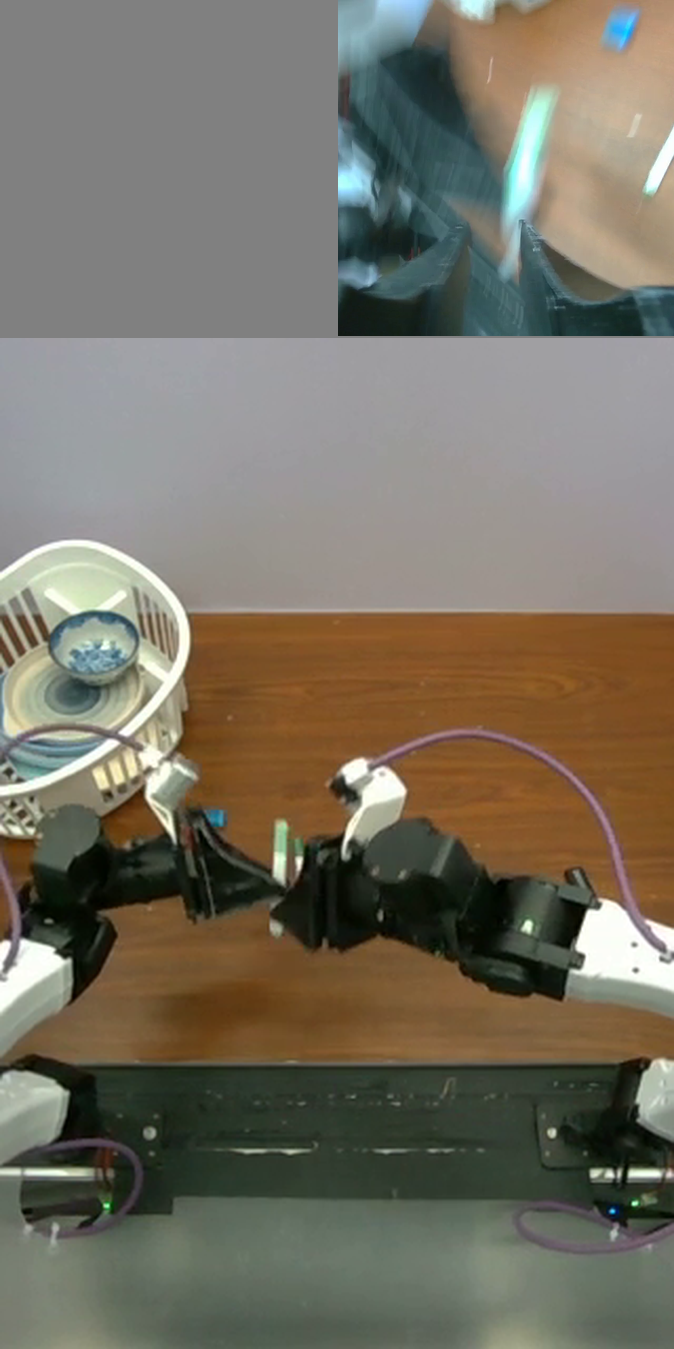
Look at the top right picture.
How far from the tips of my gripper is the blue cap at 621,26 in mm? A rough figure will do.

337mm

